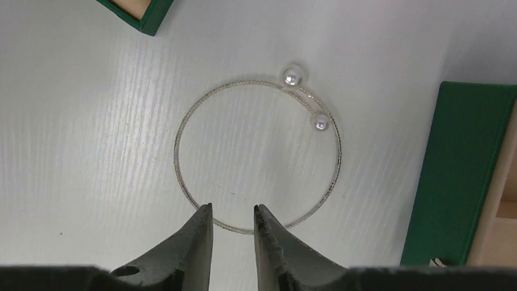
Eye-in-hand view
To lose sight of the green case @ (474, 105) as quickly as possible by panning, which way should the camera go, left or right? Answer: left
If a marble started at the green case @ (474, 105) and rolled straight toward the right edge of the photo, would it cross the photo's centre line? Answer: no
